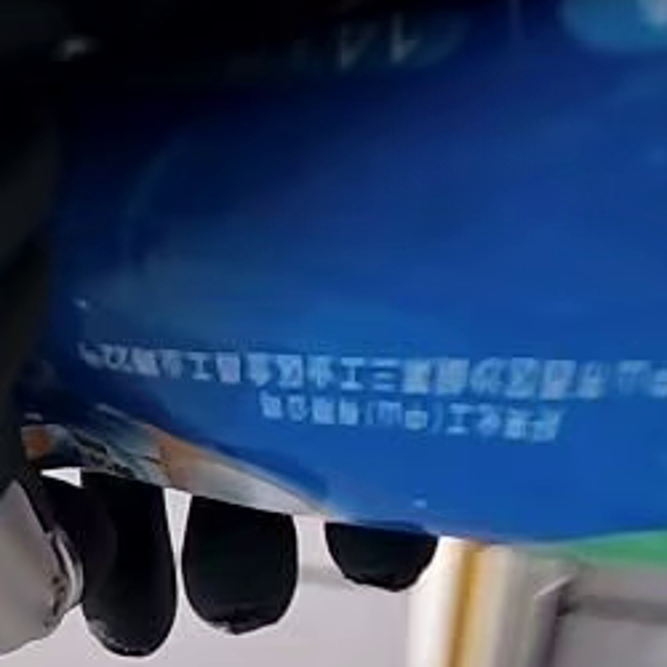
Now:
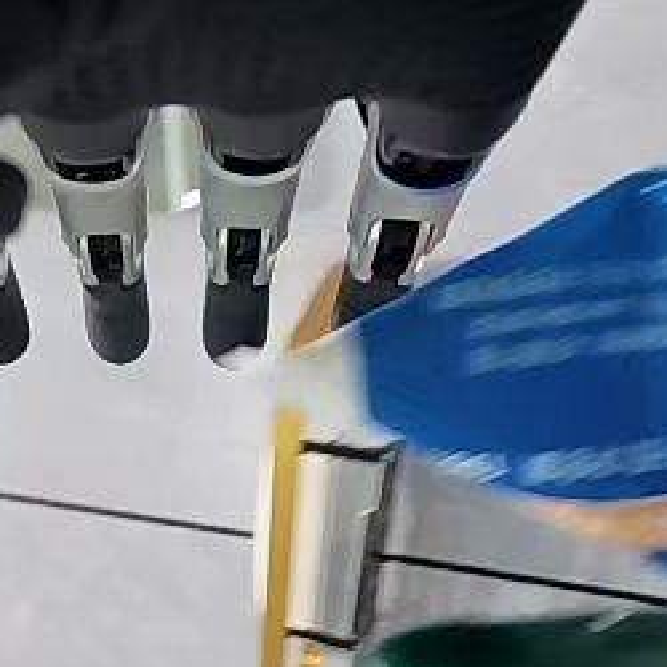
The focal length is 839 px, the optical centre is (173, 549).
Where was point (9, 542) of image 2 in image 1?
hidden
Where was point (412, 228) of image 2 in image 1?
moved
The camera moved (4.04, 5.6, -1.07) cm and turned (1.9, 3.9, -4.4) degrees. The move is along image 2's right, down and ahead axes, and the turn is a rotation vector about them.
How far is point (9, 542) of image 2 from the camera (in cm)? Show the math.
In image 1: hidden, so can't triangulate
Depth by eye ≈ 70.2 cm
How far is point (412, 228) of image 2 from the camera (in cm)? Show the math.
In image 1: it moved, so can't triangulate
Depth by eye ≈ 14.1 cm
